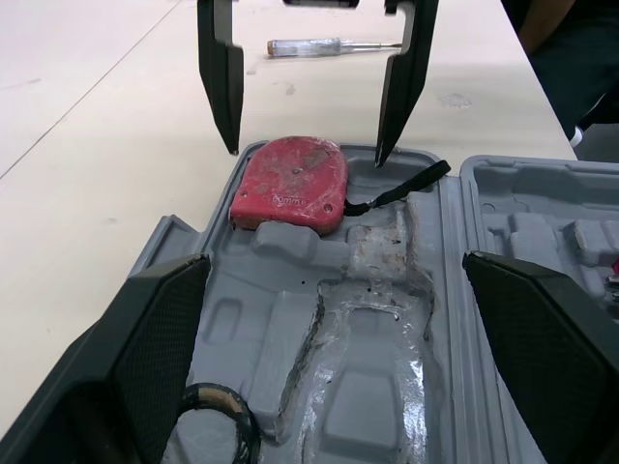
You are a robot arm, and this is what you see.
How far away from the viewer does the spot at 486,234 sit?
around 19.3 centimetres
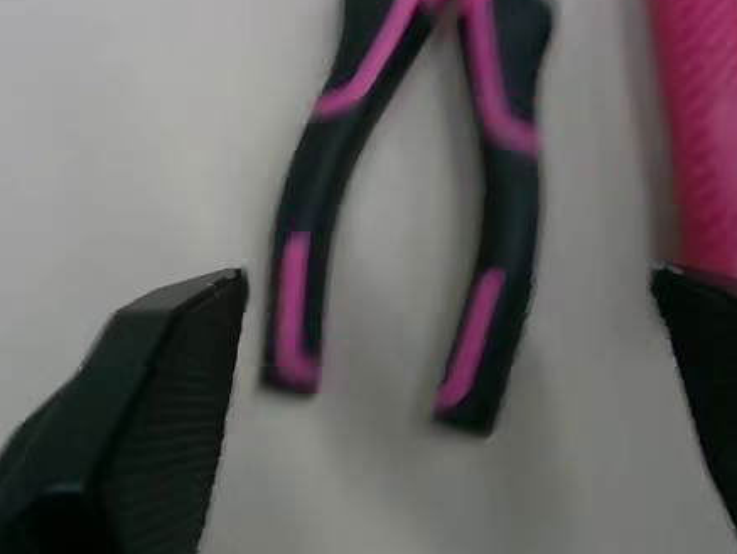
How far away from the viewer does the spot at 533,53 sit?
around 13.4 centimetres
